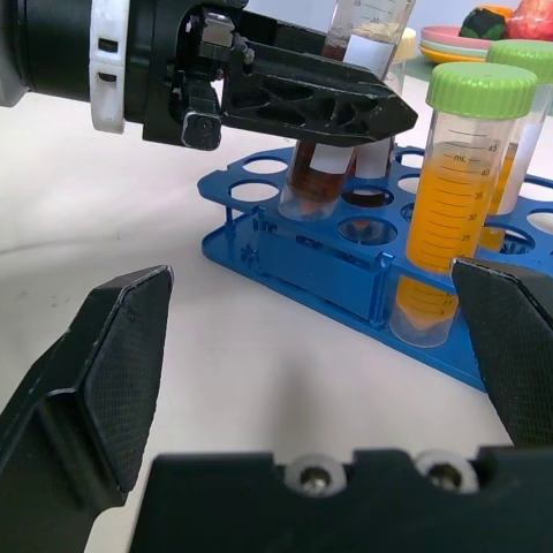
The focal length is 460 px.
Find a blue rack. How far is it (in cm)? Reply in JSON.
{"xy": [315, 262], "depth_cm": 21.1}
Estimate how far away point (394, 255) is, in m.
0.186
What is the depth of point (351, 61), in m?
0.173
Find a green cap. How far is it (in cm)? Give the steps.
Position in the image: (466, 89)
Opposite edges: (429, 84), (532, 97)
Apparent size = √((532 − 429)² + (97 − 84)²) = 104 px
Real size ≈ 3.3 cm
Distance from the camera = focal length × real size ÷ apparent size = 460 × 3.3 ÷ 104 = 14.6 cm
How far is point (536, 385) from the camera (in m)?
0.072
